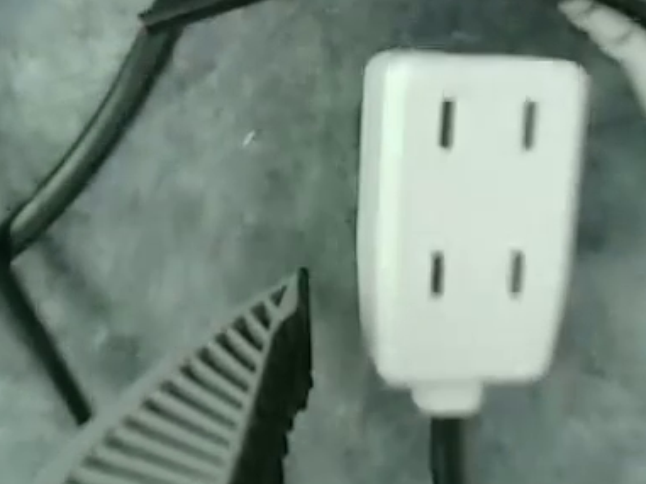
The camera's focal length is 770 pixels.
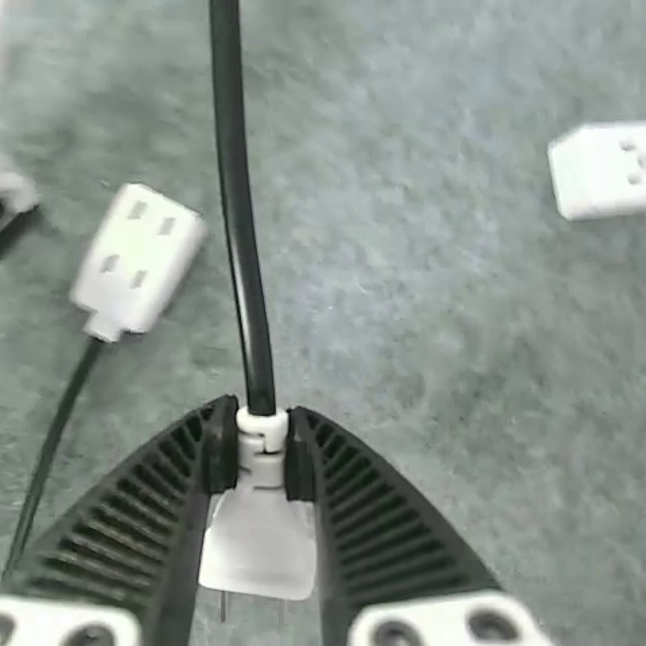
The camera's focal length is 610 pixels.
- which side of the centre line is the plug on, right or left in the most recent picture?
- Left
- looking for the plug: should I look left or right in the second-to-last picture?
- Right
